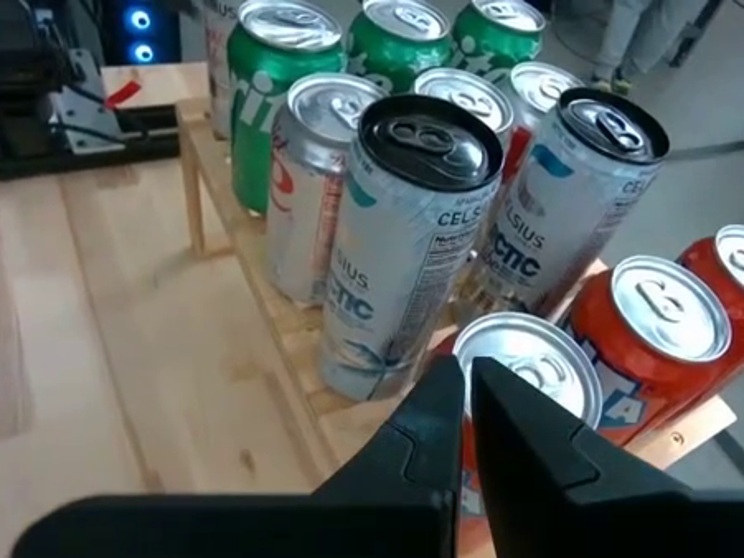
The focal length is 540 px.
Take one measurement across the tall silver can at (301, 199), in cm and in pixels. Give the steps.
True span ≈ 12.3 cm
Edges: (276, 285), (339, 75)
Span in pixels = sqrt((339 - 276)^2 + (285 - 75)^2) = 219 px
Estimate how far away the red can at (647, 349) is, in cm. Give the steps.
True span ≈ 6.4 cm
Edges: (597, 276), (684, 404)
Span in pixels = sqrt((684 - 597)^2 + (404 - 276)^2) = 155 px
Depth = focal length * true span / span in pixels = 540 * 6.4 / 155 = 22.3 cm
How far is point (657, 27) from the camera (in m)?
2.878
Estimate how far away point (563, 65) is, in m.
2.832
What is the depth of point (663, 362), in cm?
20.7
